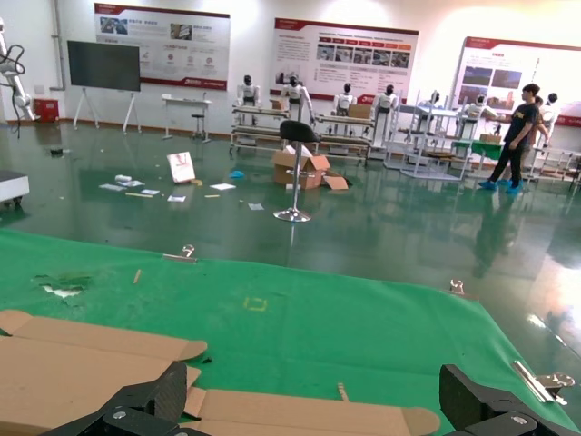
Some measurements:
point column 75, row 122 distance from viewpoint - 6.24 metres
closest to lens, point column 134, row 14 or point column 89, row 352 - point column 89, row 352
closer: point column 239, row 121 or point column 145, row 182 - point column 145, row 182
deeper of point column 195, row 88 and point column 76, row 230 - point column 195, row 88
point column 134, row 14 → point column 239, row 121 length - 2.14 metres
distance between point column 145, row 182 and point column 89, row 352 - 3.61 metres
